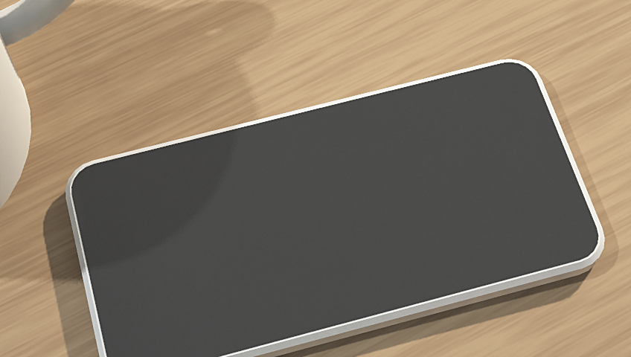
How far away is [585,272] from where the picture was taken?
0.349 metres

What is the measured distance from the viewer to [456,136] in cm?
35.8

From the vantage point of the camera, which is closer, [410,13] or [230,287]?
[230,287]

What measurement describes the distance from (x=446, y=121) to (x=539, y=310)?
0.060 m

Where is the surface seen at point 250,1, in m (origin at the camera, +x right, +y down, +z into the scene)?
(-0.020, -0.055, 0.388)

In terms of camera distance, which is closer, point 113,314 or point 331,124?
point 113,314

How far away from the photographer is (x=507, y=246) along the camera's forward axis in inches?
13.54

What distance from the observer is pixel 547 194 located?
1.150ft

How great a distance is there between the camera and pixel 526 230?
0.346 m

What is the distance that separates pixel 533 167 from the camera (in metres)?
0.354

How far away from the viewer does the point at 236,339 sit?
1.092ft

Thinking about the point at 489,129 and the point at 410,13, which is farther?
the point at 410,13

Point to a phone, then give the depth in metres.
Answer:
(332, 219), 0.347 metres

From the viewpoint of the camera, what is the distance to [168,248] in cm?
34.4

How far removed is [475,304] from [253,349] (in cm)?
6.3

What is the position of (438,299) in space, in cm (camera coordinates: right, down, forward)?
(3.3, 3.3, 33.8)

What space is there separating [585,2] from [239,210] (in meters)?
0.129

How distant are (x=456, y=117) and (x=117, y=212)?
0.329 ft
